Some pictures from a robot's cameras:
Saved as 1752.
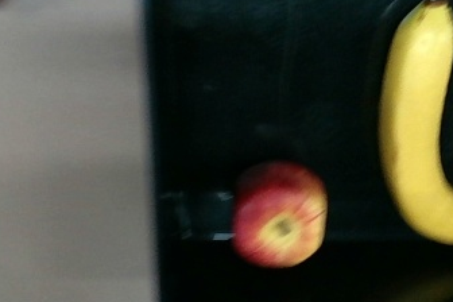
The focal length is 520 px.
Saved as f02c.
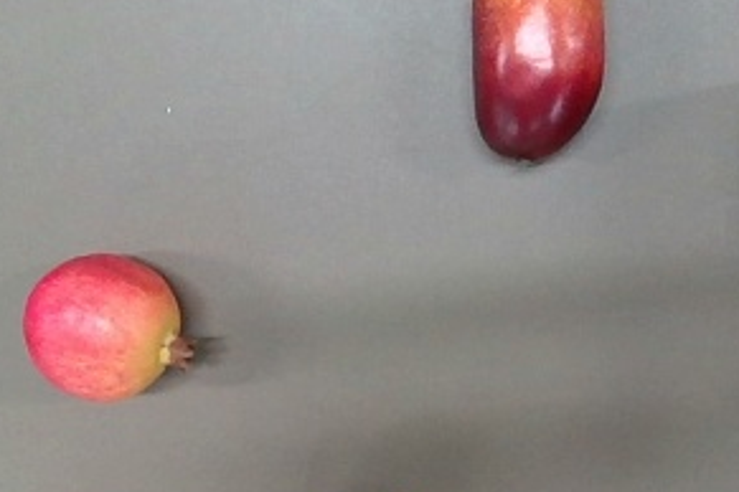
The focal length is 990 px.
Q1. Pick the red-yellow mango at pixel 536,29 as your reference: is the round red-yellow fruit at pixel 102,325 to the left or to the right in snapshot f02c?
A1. left

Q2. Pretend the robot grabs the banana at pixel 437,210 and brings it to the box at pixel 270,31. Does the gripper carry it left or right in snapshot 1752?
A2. left

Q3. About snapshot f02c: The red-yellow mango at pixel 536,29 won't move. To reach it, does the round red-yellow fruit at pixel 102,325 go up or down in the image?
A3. up

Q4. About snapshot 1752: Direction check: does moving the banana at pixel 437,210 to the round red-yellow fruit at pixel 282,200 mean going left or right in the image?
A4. left

